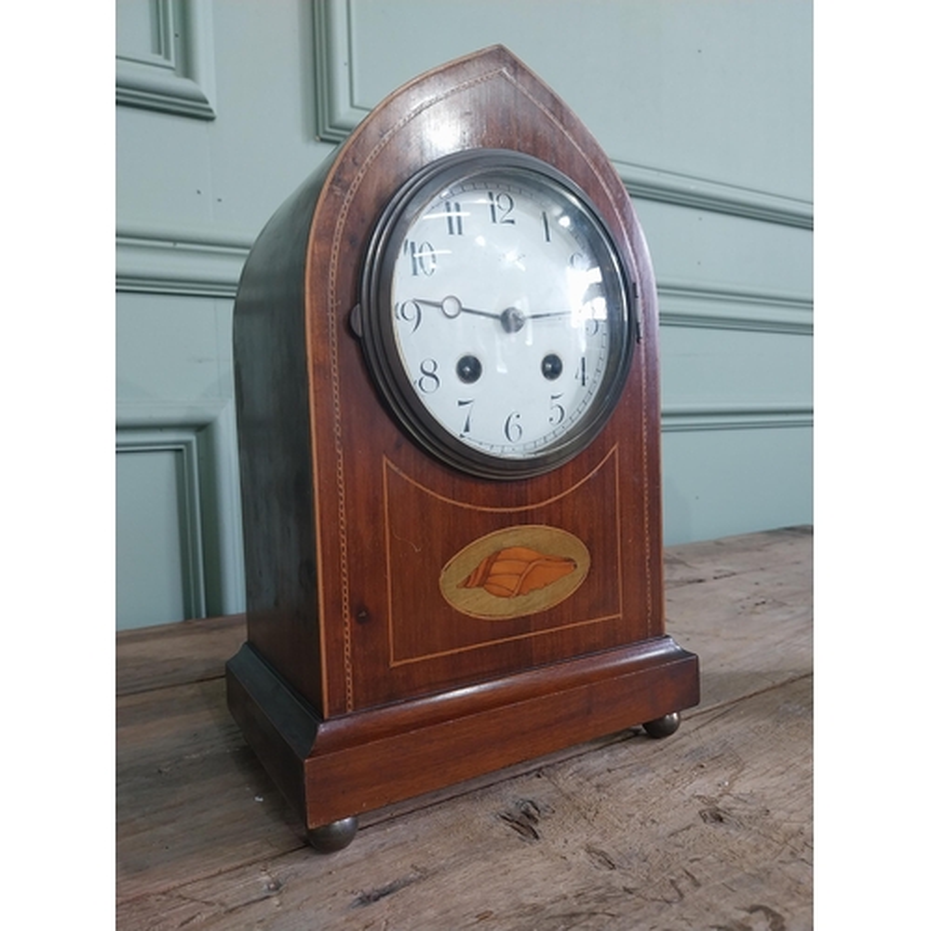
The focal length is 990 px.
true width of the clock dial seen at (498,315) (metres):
0.132
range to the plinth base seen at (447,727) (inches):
15.1
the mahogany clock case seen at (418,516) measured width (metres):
0.164
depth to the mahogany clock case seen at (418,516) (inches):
15.3
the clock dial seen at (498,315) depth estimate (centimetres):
40.3
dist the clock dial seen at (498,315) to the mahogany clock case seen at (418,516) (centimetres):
8.8
